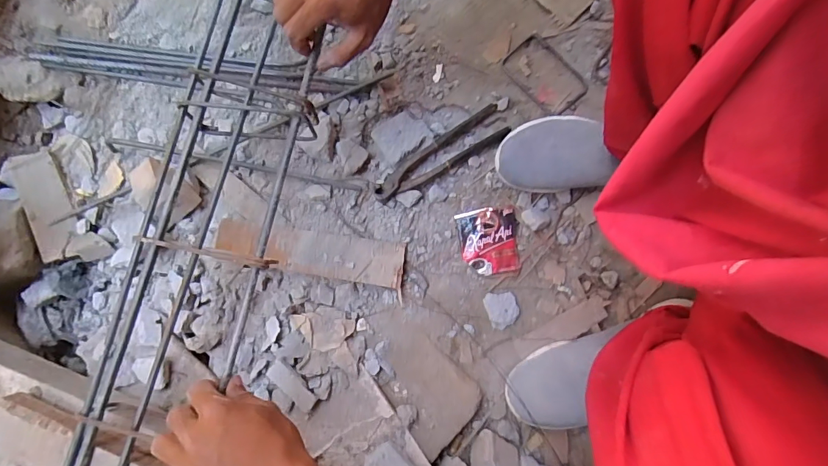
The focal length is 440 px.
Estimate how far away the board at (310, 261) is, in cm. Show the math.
Edge pixels: (217, 227), (403, 272)
Real span ≈ 25.9 cm
Span in the image = √((403 − 217)² + (272 − 227)²) = 191 px
Depth = focal length × real span ÷ span in the image = 440 × 25.9 ÷ 191 = 59.7 cm
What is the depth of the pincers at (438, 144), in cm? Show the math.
Edge pixels: (383, 203), (507, 127)
Real span ≈ 20.8 cm
Span in the image = √((507 − 383)² + (203 − 127)²) = 145 px
Depth = focal length × real span ÷ span in the image = 440 × 20.8 ÷ 145 = 63.1 cm
